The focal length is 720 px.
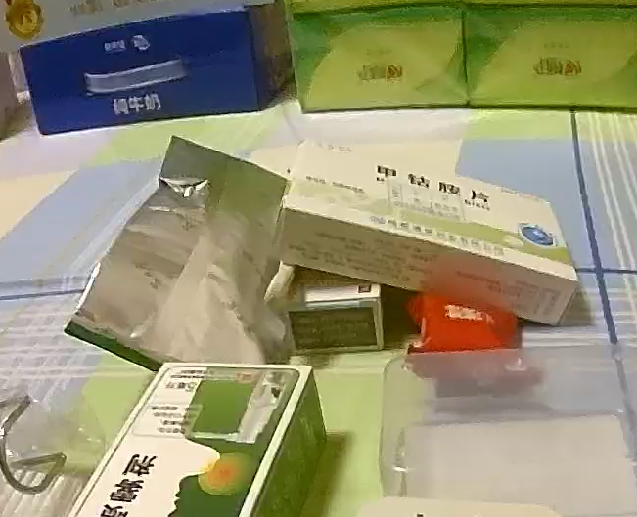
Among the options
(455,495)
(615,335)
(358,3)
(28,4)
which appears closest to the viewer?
(455,495)

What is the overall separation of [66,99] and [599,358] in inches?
21.11

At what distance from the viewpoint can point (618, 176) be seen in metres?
0.41

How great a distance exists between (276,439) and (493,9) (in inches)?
15.53

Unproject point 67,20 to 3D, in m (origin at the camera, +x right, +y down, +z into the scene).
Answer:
(-0.223, -0.216, 0.596)

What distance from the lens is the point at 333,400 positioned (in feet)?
0.89

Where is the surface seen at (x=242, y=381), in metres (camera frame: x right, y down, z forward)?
(-0.025, 0.040, 0.237)

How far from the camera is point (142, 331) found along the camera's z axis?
270 millimetres

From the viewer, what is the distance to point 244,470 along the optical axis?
0.651 ft

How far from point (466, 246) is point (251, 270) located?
3.41 inches

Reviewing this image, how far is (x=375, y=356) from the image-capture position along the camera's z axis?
11.47 inches

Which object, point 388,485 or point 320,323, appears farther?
point 320,323

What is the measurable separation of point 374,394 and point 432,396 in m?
0.02

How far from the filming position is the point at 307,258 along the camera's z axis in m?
0.29

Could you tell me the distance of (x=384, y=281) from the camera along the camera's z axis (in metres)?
0.29

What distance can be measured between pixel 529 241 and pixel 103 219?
27.8 cm

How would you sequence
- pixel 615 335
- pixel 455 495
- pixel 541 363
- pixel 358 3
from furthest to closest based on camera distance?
pixel 358 3, pixel 615 335, pixel 541 363, pixel 455 495

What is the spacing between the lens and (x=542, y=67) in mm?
508

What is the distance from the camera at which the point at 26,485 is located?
253mm

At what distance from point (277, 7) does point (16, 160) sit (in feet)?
0.85

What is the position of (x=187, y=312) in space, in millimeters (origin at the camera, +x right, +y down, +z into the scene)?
(-51, 19, 280)

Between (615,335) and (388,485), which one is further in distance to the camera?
(615,335)

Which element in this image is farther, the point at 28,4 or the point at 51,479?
the point at 28,4
